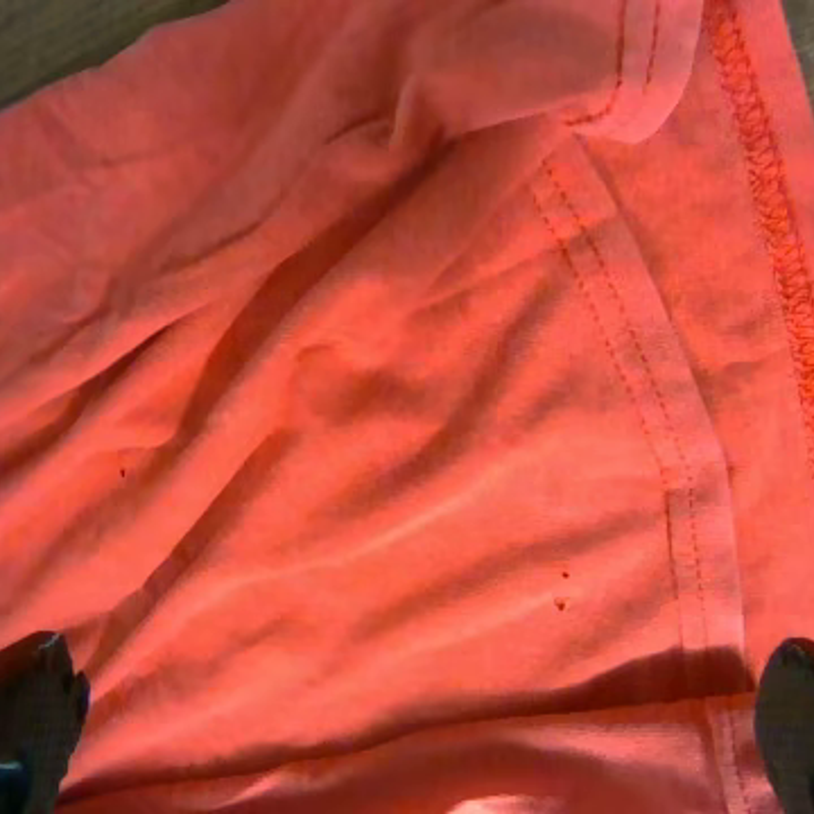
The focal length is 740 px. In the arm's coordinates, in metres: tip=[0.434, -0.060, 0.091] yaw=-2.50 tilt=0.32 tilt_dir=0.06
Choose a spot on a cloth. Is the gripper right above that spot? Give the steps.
Cloth: at (313, 374)
Going straight down, the gripper lands at: (520, 452)
Offset right in the picture ≈ -0.055 m
Offset up in the picture ≈ 0.016 m
Picture right, in the arm's axes = (cos(yaw), sin(yaw)) = (cos(-2.50), sin(-2.50)) = (-0.801, -0.598)
Picture up, in the arm's axes = (-sin(yaw), cos(yaw)) = (0.598, -0.801)
Move = offset right × picture right + offset up × picture up = -0.055 × (-0.801, -0.598) + 0.016 × (0.598, -0.801) = (0.054, 0.020) m
Target = tip + move = (0.434, -0.060) + (0.054, 0.020) = (0.488, -0.040) m
Length of the move = √(0.054² + 0.020²) = 0.058 m
Lined up (within 0.02 m)? 0.058 ≥ 0.02, so no
